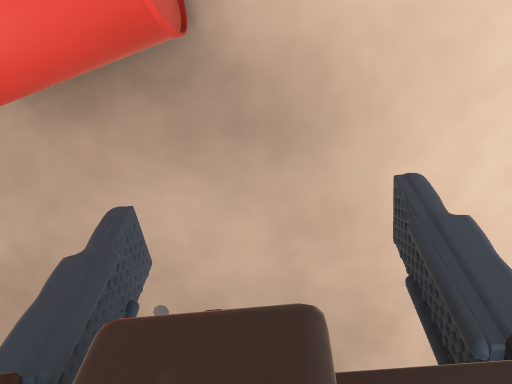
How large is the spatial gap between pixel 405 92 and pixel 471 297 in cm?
17.4

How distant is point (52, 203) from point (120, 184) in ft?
0.171

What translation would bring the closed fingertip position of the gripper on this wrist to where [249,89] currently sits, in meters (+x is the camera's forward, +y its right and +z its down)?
(0.086, -0.007, -0.071)

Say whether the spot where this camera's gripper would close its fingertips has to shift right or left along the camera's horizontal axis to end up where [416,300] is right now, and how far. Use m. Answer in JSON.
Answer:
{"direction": "right", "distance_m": 0.045}

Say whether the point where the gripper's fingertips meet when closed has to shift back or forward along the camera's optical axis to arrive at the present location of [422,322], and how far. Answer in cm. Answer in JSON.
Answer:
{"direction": "back", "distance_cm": 3.9}

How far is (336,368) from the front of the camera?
358mm

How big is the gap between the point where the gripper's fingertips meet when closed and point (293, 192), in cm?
12.1

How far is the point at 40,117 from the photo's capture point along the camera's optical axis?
0.256m

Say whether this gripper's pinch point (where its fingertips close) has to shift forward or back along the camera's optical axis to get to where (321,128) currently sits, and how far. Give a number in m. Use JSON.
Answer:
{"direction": "forward", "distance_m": 0.096}

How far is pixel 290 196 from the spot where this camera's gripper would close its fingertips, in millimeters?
122

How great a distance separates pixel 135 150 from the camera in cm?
26.5

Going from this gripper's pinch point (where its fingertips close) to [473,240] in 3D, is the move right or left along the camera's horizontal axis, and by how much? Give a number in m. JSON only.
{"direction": "right", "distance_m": 0.053}

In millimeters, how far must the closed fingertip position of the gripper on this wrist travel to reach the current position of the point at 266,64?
115

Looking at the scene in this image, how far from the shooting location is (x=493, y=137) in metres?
0.253

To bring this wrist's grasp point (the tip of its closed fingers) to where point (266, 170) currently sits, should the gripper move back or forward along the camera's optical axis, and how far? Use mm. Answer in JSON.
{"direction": "forward", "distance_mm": 111}

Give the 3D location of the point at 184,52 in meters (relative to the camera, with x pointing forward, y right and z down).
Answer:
(0.235, -0.040, -0.079)

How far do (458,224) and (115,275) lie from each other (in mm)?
105

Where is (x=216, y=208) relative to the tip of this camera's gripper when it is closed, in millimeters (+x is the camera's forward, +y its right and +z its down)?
(126, -30, 0)

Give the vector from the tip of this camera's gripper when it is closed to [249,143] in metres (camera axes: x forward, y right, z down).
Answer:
(0.102, -0.007, -0.042)

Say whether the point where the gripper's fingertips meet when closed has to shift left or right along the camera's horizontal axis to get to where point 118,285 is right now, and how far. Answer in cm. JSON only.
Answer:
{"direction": "left", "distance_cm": 4.8}
